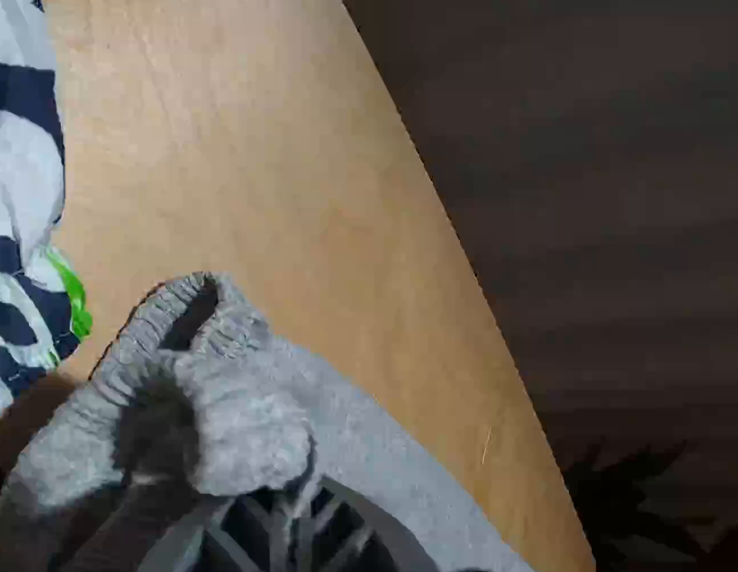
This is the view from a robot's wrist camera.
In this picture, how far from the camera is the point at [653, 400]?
110.5cm
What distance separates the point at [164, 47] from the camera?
19.4cm
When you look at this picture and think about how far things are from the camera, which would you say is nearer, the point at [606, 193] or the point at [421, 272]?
The point at [421, 272]
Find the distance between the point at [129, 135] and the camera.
17.7cm
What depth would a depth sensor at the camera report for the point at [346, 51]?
29.3cm
